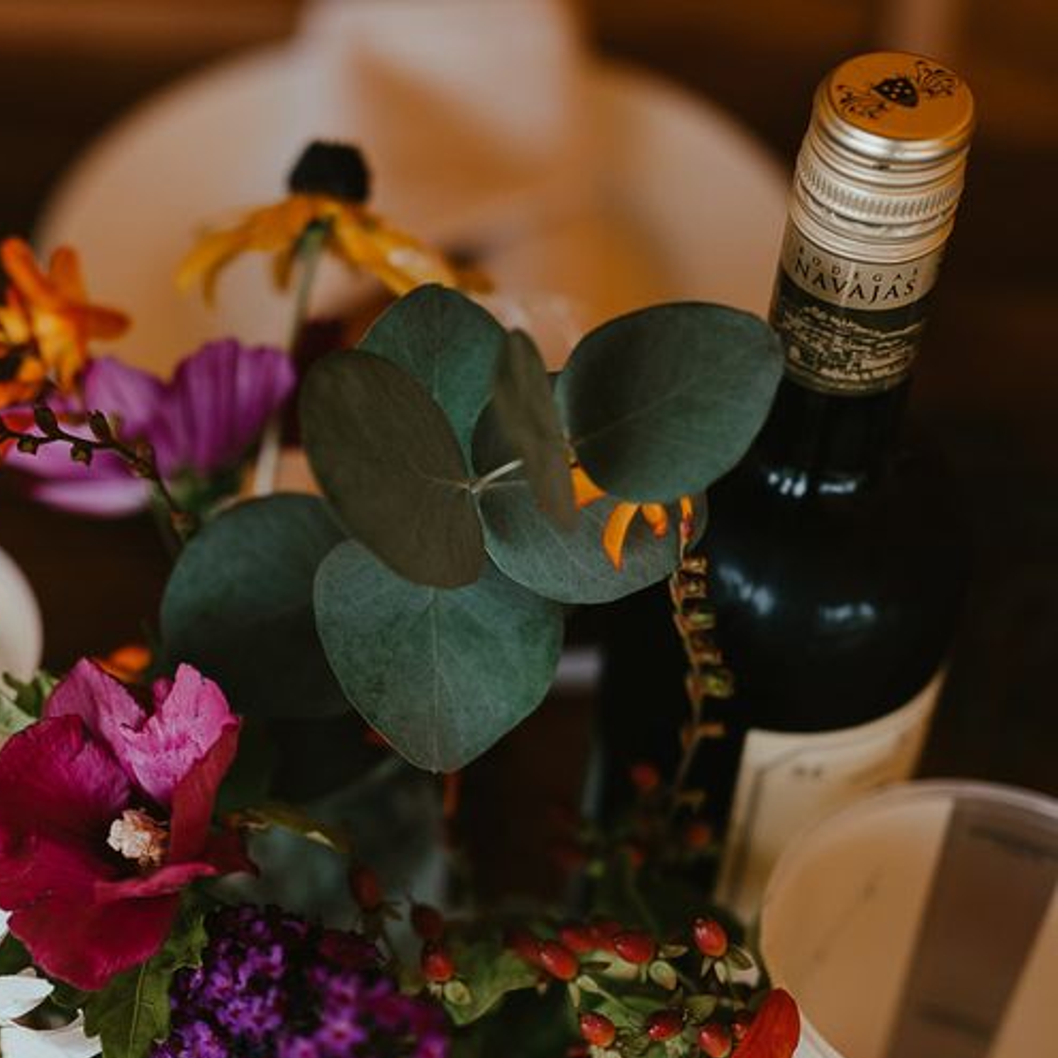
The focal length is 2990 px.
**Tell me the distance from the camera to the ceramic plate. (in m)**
0.889

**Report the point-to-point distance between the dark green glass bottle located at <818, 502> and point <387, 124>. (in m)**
0.312

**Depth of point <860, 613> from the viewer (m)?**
0.628

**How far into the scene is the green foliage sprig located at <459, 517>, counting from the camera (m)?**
0.548

